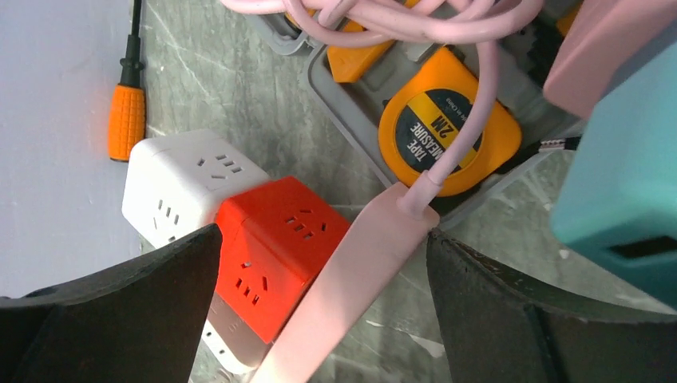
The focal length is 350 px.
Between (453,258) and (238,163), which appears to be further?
(238,163)

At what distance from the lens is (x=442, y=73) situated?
160mm

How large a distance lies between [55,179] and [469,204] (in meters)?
0.306

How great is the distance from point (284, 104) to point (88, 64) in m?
0.180

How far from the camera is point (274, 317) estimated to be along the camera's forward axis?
174mm

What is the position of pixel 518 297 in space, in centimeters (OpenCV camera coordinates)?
(4.1, 2.3, 7.7)

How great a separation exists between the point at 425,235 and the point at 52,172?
0.292 m

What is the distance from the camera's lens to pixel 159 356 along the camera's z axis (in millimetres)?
96

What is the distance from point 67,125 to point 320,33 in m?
0.239

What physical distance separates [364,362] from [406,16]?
207mm

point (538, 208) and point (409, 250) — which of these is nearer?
point (409, 250)

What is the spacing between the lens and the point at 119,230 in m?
0.321

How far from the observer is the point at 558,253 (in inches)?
6.62

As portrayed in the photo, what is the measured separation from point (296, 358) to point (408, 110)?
139mm

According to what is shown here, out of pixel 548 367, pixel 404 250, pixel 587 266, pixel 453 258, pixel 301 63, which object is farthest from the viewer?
pixel 301 63

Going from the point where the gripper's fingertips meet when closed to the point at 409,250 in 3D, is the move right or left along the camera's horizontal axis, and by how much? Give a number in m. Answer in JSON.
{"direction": "right", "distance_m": 0.035}

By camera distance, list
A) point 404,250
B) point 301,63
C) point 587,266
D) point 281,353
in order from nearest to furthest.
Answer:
point 404,250
point 587,266
point 281,353
point 301,63

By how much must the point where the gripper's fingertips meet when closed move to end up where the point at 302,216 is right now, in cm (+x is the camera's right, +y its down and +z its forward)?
(-1.3, -0.5, 3.7)

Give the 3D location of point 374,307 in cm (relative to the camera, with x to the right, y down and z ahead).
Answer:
(2.4, 7.3, 22.2)

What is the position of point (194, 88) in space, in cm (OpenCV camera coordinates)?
(-11.4, -8.4, 27.2)

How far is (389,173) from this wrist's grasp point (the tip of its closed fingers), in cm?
5.5

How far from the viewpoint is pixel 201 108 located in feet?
0.890

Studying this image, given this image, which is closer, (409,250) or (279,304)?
(409,250)

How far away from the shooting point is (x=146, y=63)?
11.64 inches

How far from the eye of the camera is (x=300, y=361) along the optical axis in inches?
7.03

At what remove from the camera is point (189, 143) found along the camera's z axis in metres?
0.192

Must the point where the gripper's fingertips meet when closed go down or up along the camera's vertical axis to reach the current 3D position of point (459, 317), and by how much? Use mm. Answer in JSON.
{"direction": "down", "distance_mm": 21}
